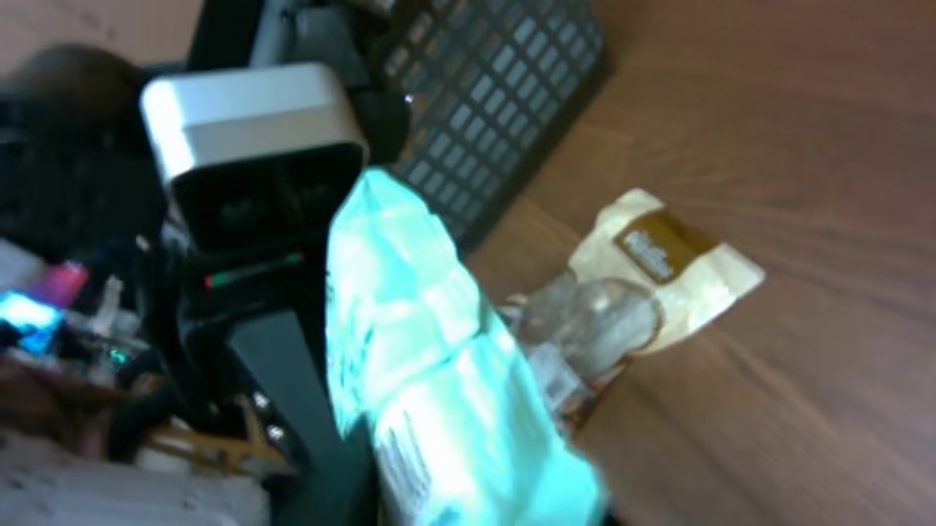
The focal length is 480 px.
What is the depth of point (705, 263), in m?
0.39
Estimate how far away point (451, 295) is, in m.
0.08
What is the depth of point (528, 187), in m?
0.60
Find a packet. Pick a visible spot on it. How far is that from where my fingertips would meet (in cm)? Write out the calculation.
Where the fingertips would meet: pixel (463, 435), depth: about 9.5 cm
Packet: pixel (654, 276), depth: about 40.5 cm
Ahead = object depth - fingertip depth = 40.5 - 9.5 = 31.0 cm
Right of the fingertips: about 16.2 cm
Down from the fingertips: about -2.2 cm
Distance = sqrt(ahead^2 + right^2 + down^2) = sqrt(31.0^2 + 16.2^2 + (-2.2)^2) = 35.0 cm
